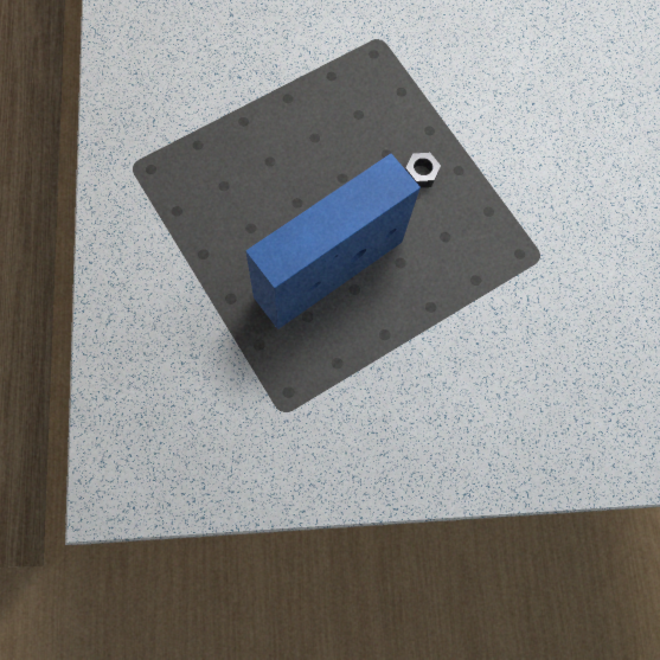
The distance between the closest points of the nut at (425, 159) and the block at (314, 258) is 5 centimetres.
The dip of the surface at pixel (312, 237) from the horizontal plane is 0°.
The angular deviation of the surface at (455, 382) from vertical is 90°.
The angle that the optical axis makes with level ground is 73°.
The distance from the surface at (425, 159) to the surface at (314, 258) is 22 centimetres.
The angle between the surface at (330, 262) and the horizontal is 90°.
